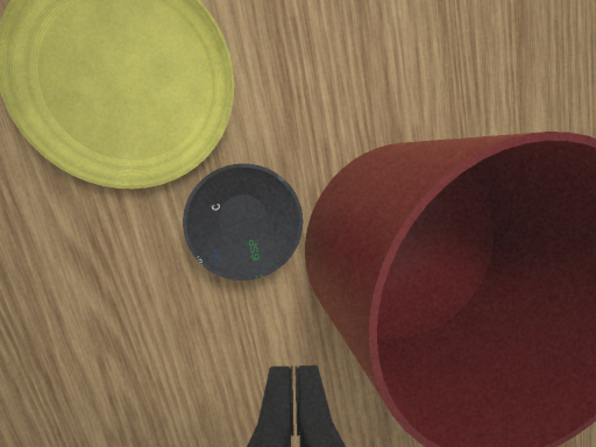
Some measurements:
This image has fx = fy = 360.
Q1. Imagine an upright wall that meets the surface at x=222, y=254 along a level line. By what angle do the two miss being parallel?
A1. 46°

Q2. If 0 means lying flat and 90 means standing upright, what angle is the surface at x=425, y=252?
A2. 0°

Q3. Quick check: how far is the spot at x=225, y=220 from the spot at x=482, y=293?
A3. 26.5 centimeters

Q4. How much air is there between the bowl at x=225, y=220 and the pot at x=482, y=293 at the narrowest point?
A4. 1.1 centimeters

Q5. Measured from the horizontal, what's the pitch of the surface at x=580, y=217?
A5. 90°

